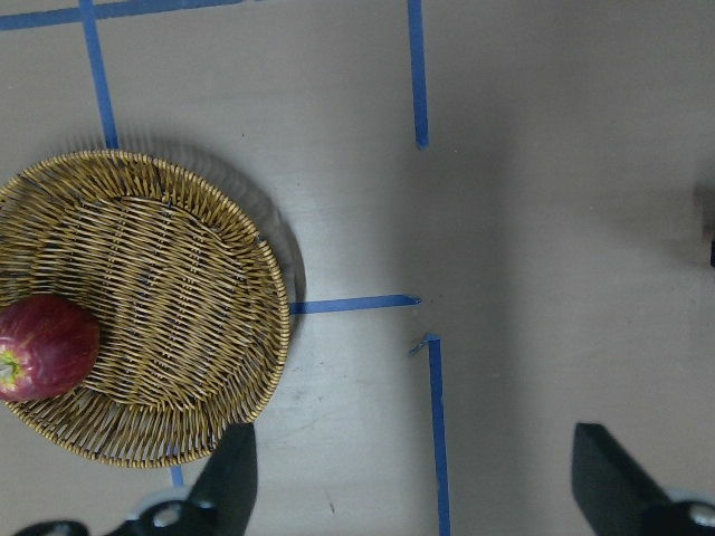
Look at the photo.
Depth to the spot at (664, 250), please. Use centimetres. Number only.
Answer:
40.8
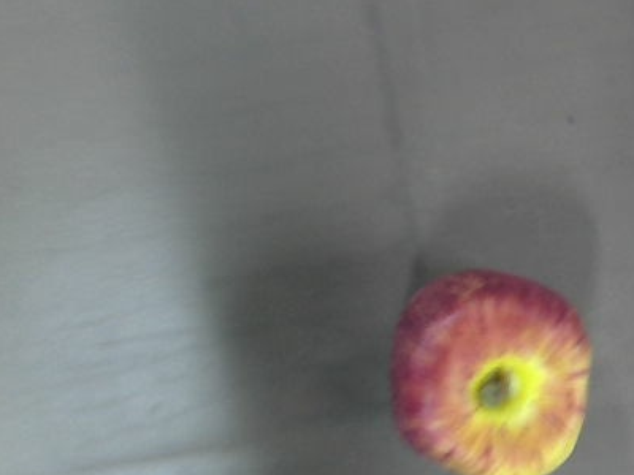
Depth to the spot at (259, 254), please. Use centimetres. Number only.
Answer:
30.5
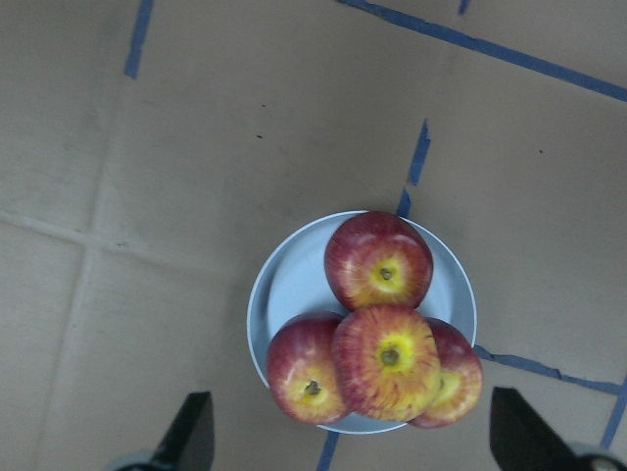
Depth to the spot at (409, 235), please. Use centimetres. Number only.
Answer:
30.6
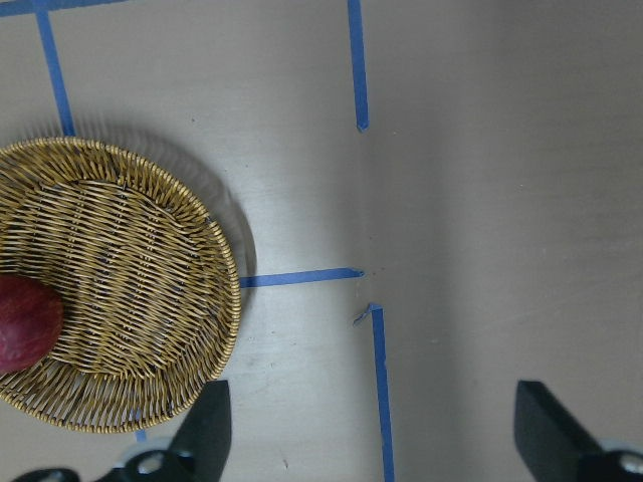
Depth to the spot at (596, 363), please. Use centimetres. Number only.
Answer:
42.7
